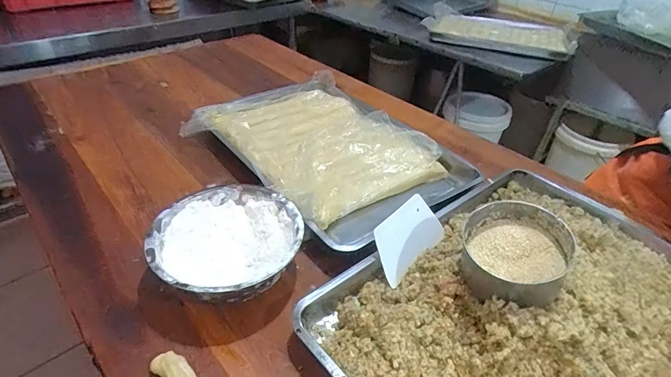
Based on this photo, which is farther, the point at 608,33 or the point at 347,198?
the point at 608,33

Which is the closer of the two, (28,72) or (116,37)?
(28,72)

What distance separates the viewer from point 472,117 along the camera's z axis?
1855 millimetres

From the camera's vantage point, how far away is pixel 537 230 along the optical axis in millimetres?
570

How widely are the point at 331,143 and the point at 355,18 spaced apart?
1.668 meters

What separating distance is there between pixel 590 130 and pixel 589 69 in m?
0.261

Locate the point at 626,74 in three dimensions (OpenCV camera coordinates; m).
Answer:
(1.167, -0.457, 1.559)

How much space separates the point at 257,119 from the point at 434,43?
1.035m

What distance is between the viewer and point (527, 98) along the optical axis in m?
1.731

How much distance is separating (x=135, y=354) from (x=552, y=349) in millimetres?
534

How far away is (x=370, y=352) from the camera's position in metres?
0.503

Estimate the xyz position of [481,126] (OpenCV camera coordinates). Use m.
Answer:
(0.702, -0.297, 1.867)

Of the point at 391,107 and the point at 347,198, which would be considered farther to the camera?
the point at 391,107

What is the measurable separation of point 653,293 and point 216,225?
0.684m

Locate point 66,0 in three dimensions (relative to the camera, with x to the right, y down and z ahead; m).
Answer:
(-1.143, -0.796, 1.651)

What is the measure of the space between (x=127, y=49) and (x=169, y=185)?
0.906 meters

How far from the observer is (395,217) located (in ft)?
2.051

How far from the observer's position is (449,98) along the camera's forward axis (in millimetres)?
1793

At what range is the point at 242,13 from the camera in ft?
5.943

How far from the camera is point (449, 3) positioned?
2202 mm

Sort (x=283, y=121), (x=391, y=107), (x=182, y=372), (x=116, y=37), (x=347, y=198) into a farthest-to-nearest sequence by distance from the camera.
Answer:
1. (x=116, y=37)
2. (x=391, y=107)
3. (x=283, y=121)
4. (x=347, y=198)
5. (x=182, y=372)

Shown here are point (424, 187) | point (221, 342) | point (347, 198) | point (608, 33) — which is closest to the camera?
point (221, 342)

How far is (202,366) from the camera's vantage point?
50.2 centimetres
